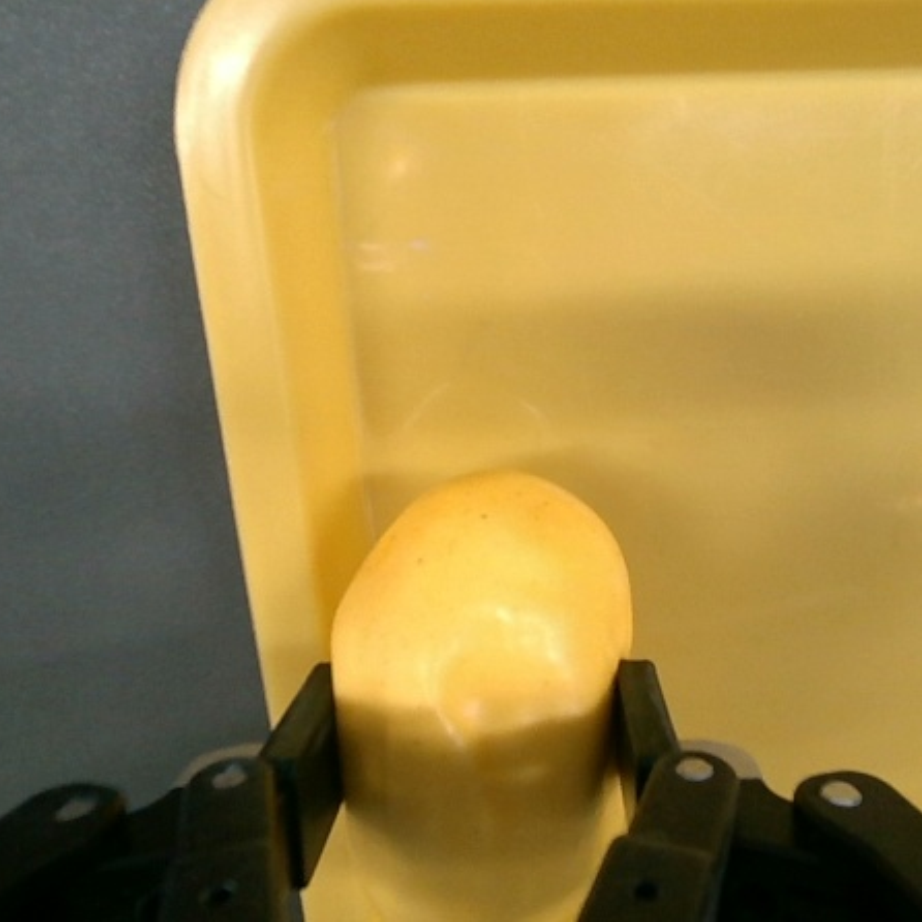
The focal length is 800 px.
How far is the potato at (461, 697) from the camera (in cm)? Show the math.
Real size ≈ 5.1 cm
Opposite edges: (335, 697), (610, 697)
Apparent size = 610 - 335 = 275 px
Depth = focal length * real size / apparent size = 800 * 5.1 / 275 = 14.8 cm
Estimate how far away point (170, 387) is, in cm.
18.3
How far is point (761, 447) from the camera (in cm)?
20.4
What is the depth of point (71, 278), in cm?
17.5
